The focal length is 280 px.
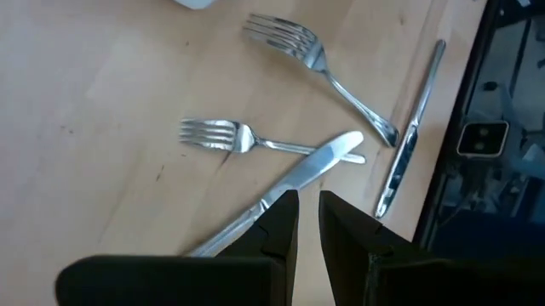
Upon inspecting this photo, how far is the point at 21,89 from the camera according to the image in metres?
0.153

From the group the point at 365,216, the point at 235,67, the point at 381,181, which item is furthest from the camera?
the point at 381,181

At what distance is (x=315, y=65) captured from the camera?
221 mm

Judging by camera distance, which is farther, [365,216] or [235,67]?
[235,67]

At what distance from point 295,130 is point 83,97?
0.149m

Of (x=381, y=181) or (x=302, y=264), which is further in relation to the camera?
(x=381, y=181)

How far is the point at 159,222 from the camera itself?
7.30 inches

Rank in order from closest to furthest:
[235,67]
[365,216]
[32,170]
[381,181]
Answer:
[365,216] < [32,170] < [235,67] < [381,181]

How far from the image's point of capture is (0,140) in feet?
0.489

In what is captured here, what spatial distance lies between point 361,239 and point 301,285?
19.3 cm

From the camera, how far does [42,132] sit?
15.7 centimetres

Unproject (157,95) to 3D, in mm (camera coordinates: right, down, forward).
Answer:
(-79, -41, 184)

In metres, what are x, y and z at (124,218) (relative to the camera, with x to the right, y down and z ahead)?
(-0.096, 0.040, 0.176)

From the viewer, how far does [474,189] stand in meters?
0.307

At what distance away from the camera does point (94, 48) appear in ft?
0.551

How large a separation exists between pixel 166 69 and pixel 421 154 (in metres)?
0.275

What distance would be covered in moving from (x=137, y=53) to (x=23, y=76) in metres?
0.062

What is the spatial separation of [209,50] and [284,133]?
0.279 ft

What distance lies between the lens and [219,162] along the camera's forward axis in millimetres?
203

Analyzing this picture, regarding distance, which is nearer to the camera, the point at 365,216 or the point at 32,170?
the point at 365,216

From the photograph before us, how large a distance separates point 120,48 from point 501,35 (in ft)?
1.544

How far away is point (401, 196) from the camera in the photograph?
0.294 meters

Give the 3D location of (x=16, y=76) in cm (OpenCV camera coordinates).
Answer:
(-14.3, -4.5, 15.2)
